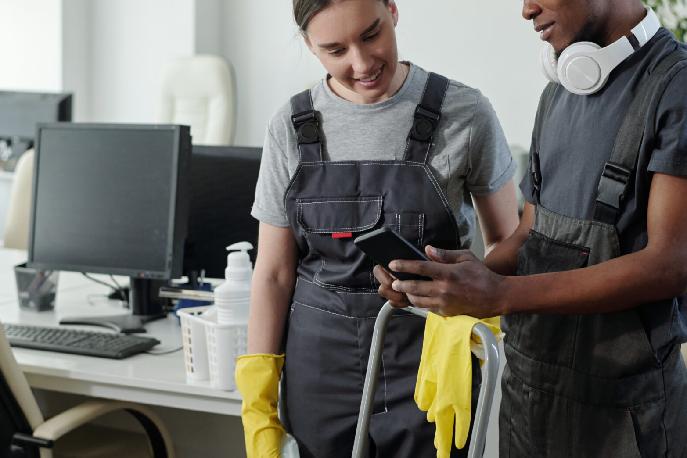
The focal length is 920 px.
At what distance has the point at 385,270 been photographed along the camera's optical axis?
1.27 metres

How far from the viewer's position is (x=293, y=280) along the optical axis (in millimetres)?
1598

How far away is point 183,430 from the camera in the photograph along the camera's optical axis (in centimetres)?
242

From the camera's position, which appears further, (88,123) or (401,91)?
(88,123)

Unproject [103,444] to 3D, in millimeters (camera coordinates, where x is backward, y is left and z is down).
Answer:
(-2271, 582, 522)

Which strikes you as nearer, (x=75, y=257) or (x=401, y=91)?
(x=401, y=91)

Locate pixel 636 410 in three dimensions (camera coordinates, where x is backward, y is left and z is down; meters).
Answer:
(-1.17, -0.37, 0.23)

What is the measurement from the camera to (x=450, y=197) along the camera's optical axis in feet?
4.97

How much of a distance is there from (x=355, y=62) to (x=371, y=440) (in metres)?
0.61

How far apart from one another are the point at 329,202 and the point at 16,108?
3.97 m

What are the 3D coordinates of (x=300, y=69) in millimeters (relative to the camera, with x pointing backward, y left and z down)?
(-5895, 275, -1025)

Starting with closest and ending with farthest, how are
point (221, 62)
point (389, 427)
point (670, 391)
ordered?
point (670, 391)
point (389, 427)
point (221, 62)

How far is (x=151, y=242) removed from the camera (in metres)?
2.24

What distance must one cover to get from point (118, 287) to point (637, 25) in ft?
5.97

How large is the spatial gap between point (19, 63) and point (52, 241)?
409cm

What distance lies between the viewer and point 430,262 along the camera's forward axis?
1.14m

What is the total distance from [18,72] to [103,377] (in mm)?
4608

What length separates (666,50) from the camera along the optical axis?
118cm

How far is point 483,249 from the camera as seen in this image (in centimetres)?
223

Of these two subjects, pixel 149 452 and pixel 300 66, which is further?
pixel 300 66

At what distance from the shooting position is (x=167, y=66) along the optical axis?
538cm

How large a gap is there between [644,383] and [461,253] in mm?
283

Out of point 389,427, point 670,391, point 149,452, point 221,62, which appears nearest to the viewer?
point 670,391
